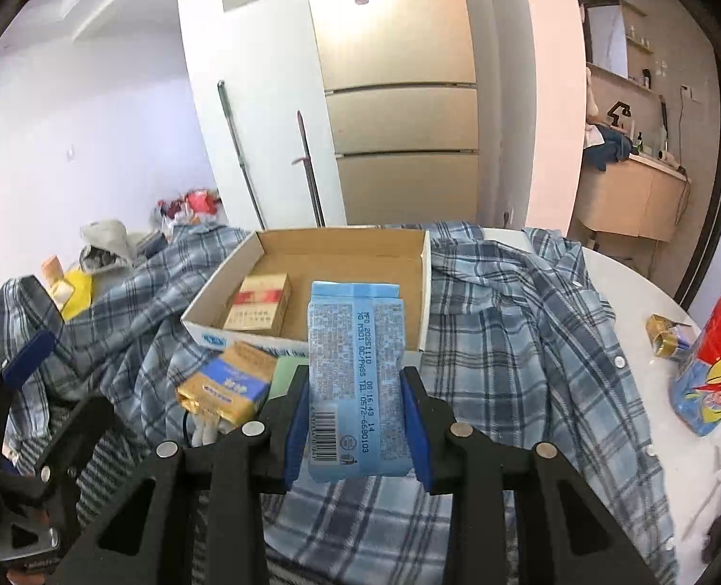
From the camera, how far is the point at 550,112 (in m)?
0.783

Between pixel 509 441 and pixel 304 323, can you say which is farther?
pixel 304 323

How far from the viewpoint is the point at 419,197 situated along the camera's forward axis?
1.051 metres

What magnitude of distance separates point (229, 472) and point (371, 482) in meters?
0.151

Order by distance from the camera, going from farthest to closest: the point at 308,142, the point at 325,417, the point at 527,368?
the point at 308,142 > the point at 527,368 > the point at 325,417

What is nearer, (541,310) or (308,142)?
(541,310)

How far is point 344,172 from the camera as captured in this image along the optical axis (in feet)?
3.378

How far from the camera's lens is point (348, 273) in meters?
0.357

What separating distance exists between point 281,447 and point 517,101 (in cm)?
143.7

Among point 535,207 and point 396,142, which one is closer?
point 396,142

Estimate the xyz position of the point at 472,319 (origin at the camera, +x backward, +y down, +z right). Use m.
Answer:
(-0.283, 0.027, 0.114)

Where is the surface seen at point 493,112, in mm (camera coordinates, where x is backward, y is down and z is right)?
(-1191, -929, 692)

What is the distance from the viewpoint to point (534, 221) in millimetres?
1095

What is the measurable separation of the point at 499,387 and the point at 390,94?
956mm

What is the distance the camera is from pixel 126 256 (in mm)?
389

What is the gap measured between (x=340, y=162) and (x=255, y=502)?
109.3 centimetres

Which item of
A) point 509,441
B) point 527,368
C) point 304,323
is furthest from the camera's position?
point 304,323

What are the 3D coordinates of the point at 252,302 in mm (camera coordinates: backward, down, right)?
(-300, 11, -115)

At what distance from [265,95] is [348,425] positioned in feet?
5.559

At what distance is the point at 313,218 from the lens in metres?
1.744

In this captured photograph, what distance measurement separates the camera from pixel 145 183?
220.8 centimetres

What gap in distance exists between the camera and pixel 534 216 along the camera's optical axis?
108.0 cm

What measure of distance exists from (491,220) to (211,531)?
180.7cm
